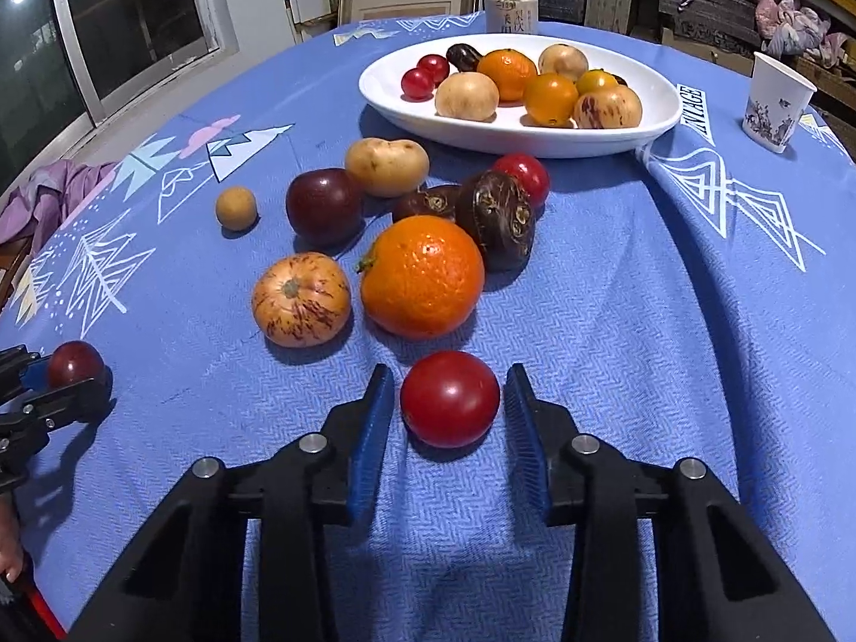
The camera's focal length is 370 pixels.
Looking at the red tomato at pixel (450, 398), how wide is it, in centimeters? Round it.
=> Roughly 3 centimeters.
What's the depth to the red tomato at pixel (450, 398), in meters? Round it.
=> Roughly 0.10 meters.
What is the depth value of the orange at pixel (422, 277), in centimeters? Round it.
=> Roughly 12 centimeters.
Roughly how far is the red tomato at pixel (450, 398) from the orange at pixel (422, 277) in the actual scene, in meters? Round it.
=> Roughly 0.04 meters.
